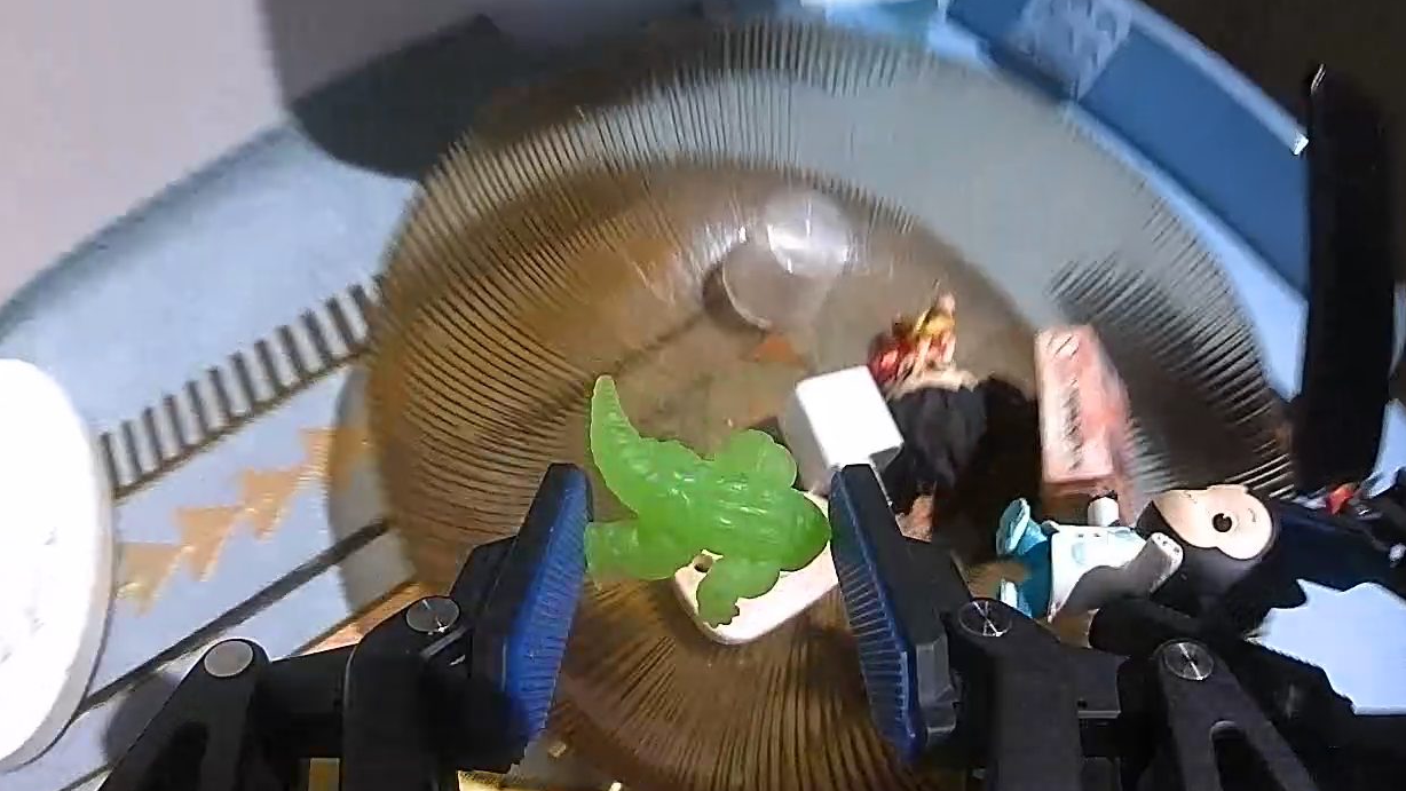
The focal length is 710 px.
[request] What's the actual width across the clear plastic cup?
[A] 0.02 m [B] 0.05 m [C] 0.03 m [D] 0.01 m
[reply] [C] 0.03 m
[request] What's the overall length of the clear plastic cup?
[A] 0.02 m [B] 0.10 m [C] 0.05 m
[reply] [C] 0.05 m
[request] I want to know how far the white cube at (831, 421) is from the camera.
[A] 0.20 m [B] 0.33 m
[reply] [A] 0.20 m
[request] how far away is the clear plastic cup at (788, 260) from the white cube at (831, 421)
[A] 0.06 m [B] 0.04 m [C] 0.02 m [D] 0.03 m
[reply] [A] 0.06 m
